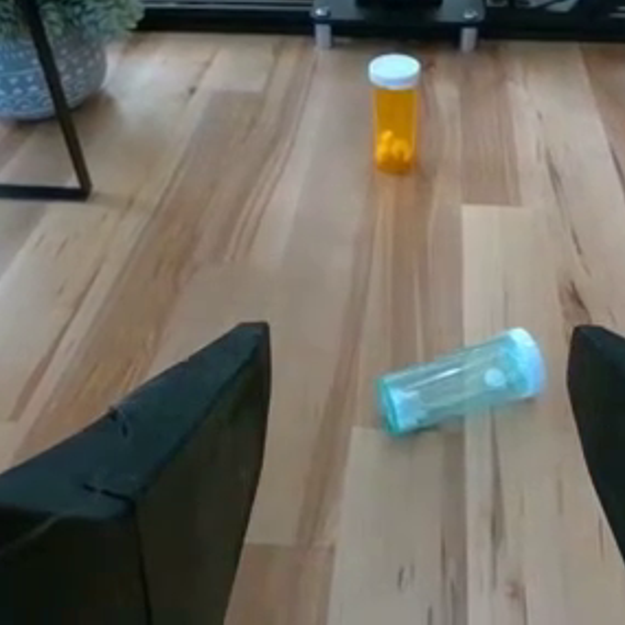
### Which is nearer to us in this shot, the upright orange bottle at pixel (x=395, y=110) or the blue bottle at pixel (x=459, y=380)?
The blue bottle is the nearer one.

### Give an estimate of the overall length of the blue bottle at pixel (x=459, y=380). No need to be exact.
close to 65 millimeters

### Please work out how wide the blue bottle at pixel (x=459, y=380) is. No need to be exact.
I'd put it at 23 millimeters.

